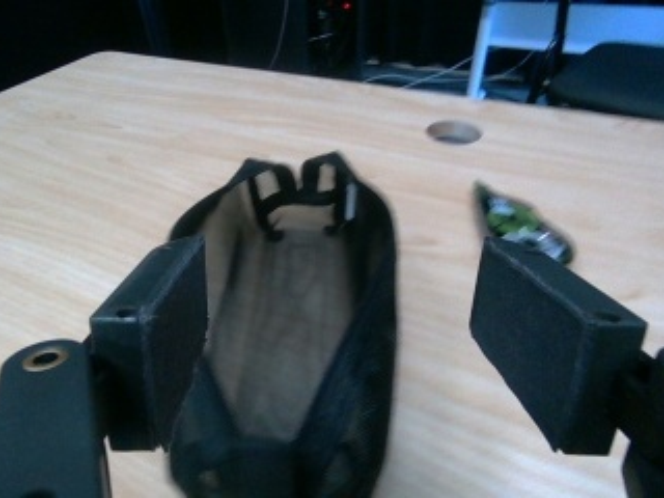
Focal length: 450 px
Operator: From the camera's viewpoint, is the pouch at (293, 335) closer in than the point at (88, 208)?
Robot: Yes
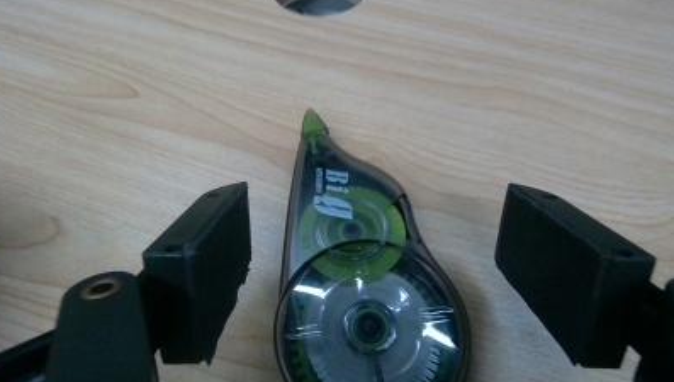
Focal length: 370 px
Operator: From the camera's viewpoint, is the point at (372, 58) closer in than the correction tape roller at (360, 286)?
Robot: No
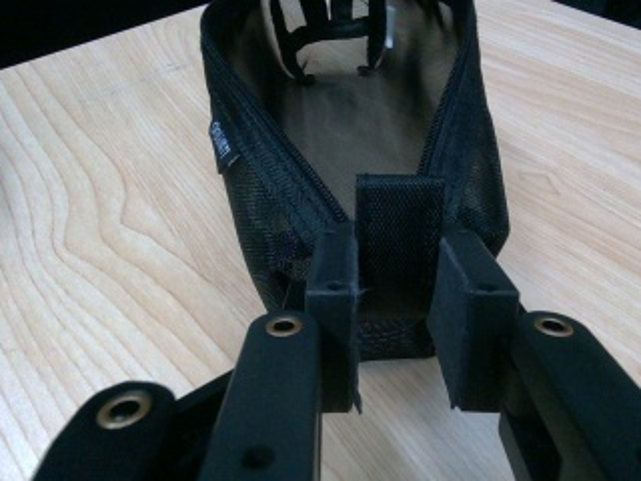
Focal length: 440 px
Operator: From the camera's viewpoint, is the point at (549, 133) closer in than the pouch at (257, 181)?
Robot: No
